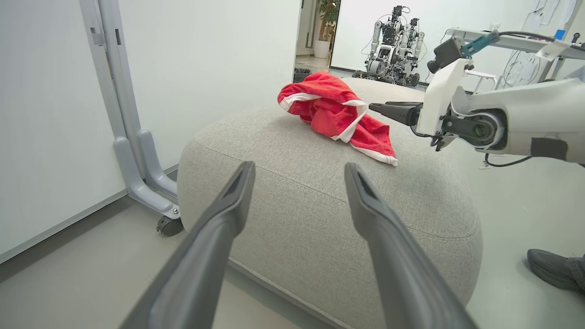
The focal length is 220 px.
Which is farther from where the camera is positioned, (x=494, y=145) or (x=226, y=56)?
(x=226, y=56)

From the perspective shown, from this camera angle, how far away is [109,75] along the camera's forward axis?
0.535 m

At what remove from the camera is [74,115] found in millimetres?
493

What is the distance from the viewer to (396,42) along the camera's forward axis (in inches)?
105.27

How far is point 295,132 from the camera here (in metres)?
0.430

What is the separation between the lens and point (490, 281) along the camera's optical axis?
0.615 m

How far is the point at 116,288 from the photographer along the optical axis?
49.7cm

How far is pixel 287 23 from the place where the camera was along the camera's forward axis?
44.13 inches

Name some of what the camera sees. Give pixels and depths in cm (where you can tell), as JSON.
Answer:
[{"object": "grey metal stand", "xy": [132, 137], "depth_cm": 62.8}, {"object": "potted plant", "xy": [326, 16]}, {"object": "dark caster", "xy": [169, 225], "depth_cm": 61.5}, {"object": "wheeled machine", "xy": [392, 32], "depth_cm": 260.9}, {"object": "white wall panel", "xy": [206, 55], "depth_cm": 75.8}]

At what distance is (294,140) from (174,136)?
0.539 meters

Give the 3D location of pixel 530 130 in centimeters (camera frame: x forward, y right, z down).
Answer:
(23.5, 26.2, -4.8)

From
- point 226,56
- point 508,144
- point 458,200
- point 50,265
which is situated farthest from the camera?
point 226,56

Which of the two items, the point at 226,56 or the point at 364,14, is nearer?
the point at 226,56

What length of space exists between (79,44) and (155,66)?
0.181 meters

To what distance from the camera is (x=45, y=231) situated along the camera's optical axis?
0.504m

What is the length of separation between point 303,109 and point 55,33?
0.531 metres

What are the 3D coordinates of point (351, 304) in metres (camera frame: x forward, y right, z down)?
(0.345, 0.091, 0.203)

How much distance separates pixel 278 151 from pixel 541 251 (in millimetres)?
923
